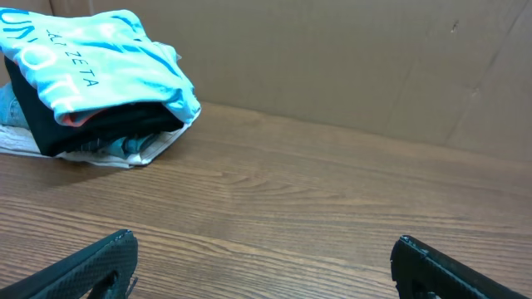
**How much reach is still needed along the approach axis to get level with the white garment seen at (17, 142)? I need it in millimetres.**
around 266 millimetres

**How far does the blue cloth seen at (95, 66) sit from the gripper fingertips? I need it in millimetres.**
around 333 millimetres

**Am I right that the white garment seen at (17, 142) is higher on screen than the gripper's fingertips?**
yes

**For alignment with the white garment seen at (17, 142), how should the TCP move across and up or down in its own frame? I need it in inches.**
13.6 inches left / 3.2 inches down

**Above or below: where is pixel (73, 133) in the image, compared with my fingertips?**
above

